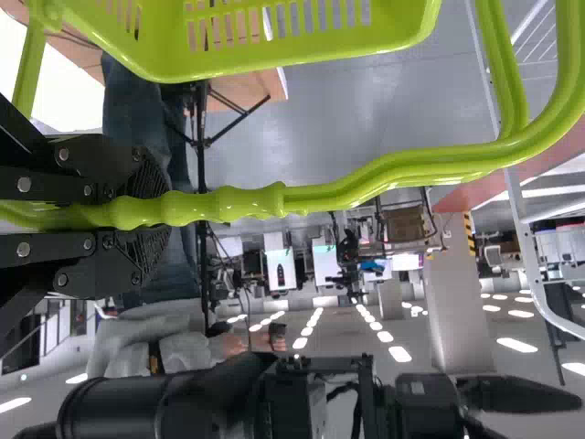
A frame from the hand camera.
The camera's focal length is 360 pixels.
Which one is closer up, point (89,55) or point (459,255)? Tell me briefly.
Point (89,55), it seems.
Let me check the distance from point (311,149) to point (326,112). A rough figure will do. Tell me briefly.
They're about 0.6 m apart.
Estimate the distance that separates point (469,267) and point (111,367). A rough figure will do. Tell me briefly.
I'd say 5.3 m.
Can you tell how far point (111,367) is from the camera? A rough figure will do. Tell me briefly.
I'd estimate 1.0 m.
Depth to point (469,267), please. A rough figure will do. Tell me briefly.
Its depth is about 5.3 m.
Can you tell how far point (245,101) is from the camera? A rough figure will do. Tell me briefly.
Depth: 1.7 m.
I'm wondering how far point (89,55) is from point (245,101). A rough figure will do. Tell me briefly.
0.7 m or so.
